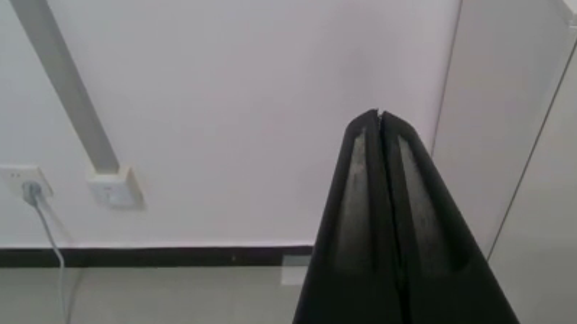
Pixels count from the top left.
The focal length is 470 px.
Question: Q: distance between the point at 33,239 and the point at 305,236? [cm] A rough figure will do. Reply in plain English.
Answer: The distance from the point at 33,239 to the point at 305,236 is 64 cm.

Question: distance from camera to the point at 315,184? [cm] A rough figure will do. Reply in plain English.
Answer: In this image, the depth of the point at 315,184 is roughly 98 cm.

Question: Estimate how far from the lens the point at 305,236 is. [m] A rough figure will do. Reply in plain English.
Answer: The estimated depth of the point at 305,236 from the camera is 1.09 m.

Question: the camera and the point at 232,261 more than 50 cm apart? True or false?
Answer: True.

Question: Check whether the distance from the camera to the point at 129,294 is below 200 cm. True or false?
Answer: True.

